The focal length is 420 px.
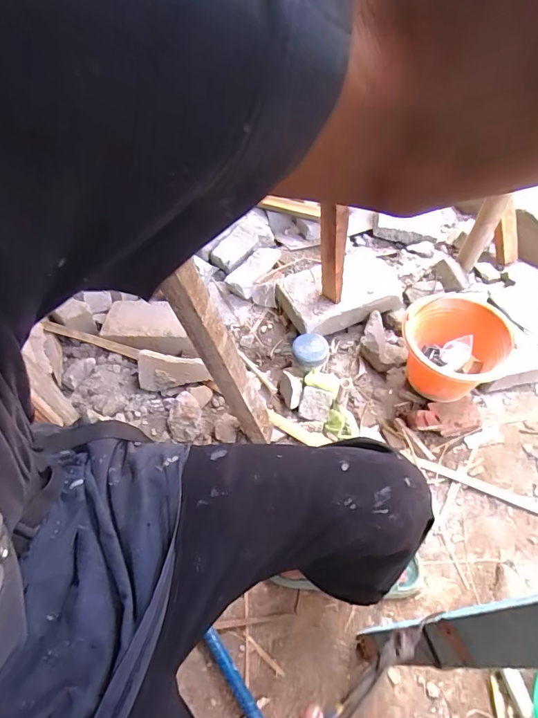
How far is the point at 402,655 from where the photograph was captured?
1.456ft

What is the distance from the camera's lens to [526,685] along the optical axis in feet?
2.345

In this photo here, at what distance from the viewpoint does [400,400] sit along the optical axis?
3.574 feet

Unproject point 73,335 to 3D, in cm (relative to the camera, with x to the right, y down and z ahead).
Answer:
(-51.5, -6.3, 109.8)

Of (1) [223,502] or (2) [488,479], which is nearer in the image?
(1) [223,502]

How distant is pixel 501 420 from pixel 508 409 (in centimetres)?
4.2

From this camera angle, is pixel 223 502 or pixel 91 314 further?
pixel 91 314

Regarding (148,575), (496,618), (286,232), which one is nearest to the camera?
(496,618)

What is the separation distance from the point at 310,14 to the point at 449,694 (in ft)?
3.107

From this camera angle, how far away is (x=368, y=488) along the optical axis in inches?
14.86

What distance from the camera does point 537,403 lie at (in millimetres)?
1081

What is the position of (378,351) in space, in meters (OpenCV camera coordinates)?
(0.291, -0.019, 1.105)

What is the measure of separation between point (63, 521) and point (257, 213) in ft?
4.066

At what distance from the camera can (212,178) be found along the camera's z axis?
0.150 meters

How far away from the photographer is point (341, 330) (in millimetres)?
1205

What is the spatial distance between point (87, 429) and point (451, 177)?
0.468m

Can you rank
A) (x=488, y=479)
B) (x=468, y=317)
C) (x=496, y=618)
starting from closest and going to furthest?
(x=496, y=618)
(x=488, y=479)
(x=468, y=317)

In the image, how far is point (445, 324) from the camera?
3.522 ft

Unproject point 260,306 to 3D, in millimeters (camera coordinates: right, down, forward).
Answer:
(-27, -160, 1278)

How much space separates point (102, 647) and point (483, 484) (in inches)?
33.08

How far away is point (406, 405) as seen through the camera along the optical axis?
3.534ft

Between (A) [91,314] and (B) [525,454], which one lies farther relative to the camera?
(A) [91,314]

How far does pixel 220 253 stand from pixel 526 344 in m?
0.908
